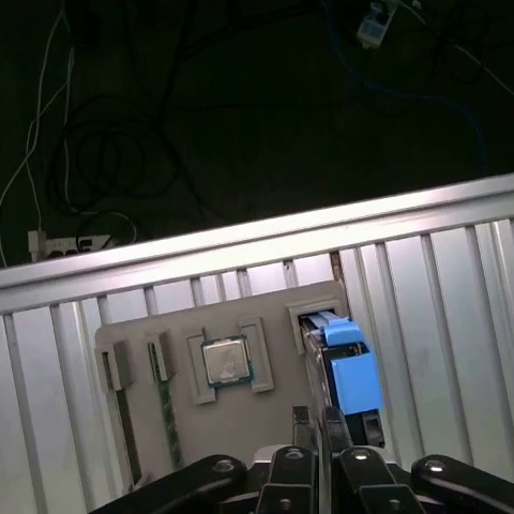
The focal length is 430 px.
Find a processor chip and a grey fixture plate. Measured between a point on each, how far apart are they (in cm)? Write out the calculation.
Processor chip: pixel (226, 361), depth ≈ 33.4 cm
Grey fixture plate: pixel (273, 429), depth ≈ 34.6 cm
Offset across the image ≈ 6.9 cm
Depth offset = 34.6 − 33.4 = 1.2 cm
Straight-line distance = √(offset across the image² + depth offset²) = √(6.9² + 1.2²) = 7.0 cm
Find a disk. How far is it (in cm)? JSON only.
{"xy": [354, 377], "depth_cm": 19.8}
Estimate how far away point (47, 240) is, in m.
1.166
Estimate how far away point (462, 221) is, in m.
0.362
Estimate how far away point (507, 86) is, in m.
1.220
